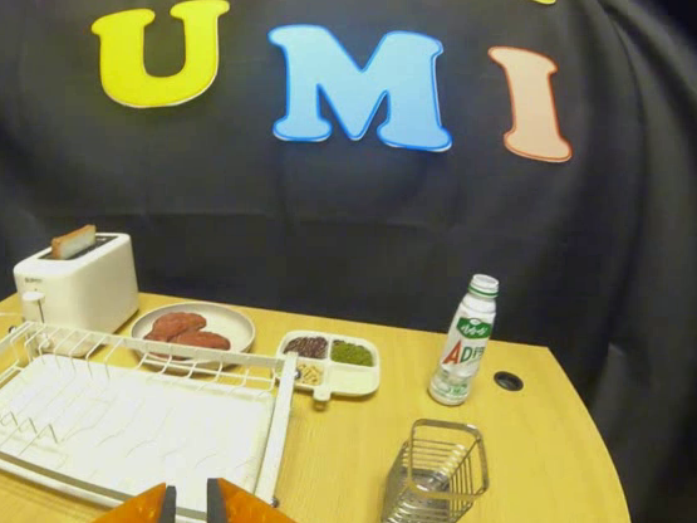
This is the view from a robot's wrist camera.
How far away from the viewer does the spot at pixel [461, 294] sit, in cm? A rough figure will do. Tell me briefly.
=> Depth: 88cm.
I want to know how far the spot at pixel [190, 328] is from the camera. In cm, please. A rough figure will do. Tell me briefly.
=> Looks like 63cm.
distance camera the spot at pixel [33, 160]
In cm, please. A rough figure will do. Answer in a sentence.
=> The camera is 73cm from the spot at pixel [33, 160].
